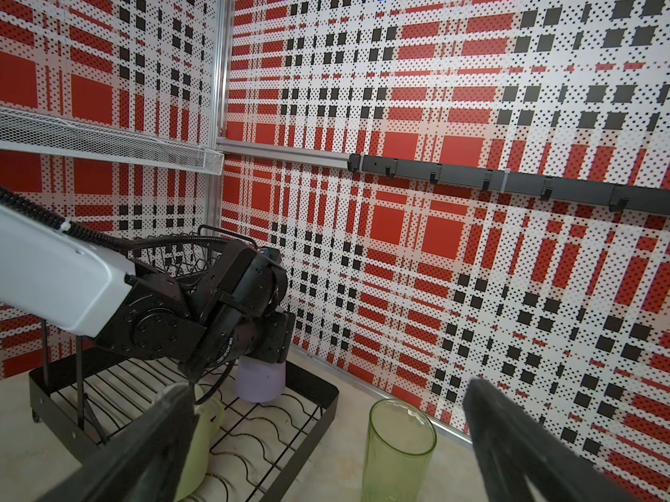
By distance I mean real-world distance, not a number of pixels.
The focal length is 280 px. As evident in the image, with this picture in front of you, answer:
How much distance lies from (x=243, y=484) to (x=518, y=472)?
422 mm

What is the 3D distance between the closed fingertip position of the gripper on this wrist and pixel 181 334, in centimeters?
22.1

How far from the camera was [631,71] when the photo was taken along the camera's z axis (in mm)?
401

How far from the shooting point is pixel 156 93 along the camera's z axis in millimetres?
653

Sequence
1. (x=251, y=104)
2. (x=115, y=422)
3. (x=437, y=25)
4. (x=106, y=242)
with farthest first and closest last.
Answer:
(x=251, y=104), (x=437, y=25), (x=115, y=422), (x=106, y=242)

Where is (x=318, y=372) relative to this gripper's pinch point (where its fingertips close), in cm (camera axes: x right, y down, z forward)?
(-3.6, 21.4, 56.2)

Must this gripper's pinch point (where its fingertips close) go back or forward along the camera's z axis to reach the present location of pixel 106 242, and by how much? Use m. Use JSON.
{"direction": "forward", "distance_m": 0.148}

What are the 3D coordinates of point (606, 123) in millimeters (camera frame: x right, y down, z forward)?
(398, -175, 420)

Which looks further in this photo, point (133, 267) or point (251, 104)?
point (251, 104)

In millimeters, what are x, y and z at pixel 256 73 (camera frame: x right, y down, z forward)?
(-204, -432, 722)

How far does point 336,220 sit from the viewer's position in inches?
26.48

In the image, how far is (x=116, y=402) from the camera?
18.55 inches

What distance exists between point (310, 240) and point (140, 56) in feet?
1.795

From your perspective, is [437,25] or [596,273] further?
[437,25]

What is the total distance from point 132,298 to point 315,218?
0.492 meters

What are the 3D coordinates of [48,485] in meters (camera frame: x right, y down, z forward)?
(-0.358, 0.274, 0.345)

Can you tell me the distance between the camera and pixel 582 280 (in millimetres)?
465

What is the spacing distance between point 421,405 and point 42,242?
0.677m

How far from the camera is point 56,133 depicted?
1.617ft

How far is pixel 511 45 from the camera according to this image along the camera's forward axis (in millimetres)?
461

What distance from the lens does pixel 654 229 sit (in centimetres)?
41.4

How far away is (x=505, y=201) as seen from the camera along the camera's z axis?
0.500 meters

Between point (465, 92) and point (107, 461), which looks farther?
point (465, 92)

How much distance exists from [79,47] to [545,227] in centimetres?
90.7

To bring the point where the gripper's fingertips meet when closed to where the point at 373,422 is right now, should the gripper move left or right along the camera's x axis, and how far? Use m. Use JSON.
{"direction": "right", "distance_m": 0.054}

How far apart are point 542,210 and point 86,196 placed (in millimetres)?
881

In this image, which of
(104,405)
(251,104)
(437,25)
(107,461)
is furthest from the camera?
(251,104)
